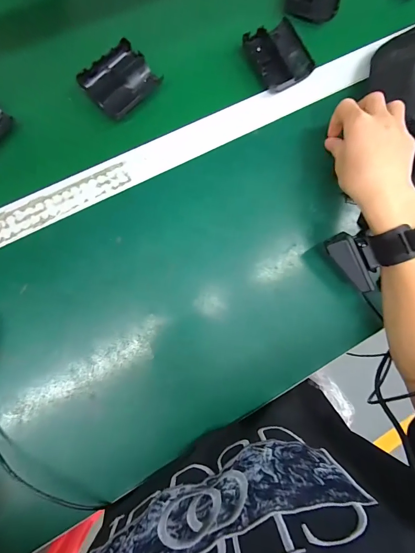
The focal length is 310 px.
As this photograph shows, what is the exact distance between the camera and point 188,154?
37.9cm

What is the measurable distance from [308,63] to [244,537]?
494 mm

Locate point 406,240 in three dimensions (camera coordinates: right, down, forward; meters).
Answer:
(0.194, -0.035, 0.299)

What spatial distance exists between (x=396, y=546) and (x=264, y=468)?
8.8 centimetres

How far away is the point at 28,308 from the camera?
338mm

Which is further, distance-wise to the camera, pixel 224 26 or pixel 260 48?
pixel 224 26

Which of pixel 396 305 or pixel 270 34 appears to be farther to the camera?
pixel 270 34

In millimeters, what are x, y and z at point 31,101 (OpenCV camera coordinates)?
(-206, -205, 361)

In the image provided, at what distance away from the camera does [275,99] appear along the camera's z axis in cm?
40.2

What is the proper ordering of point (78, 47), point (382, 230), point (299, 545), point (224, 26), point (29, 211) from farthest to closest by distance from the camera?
1. point (224, 26)
2. point (78, 47)
3. point (29, 211)
4. point (382, 230)
5. point (299, 545)

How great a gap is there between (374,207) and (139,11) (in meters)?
0.39

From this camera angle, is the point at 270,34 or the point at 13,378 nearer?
the point at 13,378

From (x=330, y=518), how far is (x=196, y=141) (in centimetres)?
38.3

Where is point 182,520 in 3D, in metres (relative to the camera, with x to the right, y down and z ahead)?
(-0.018, 0.177, 0.223)

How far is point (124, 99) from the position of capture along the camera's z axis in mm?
372

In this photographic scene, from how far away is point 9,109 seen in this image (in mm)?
351

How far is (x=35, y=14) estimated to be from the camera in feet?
1.21

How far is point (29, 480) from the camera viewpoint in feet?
0.99

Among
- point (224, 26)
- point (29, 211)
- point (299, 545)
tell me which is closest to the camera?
point (299, 545)

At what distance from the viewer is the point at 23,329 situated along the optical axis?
334 millimetres

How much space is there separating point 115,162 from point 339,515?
15.27 inches

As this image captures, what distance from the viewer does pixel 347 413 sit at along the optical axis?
0.82m

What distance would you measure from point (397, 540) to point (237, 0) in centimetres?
60.0
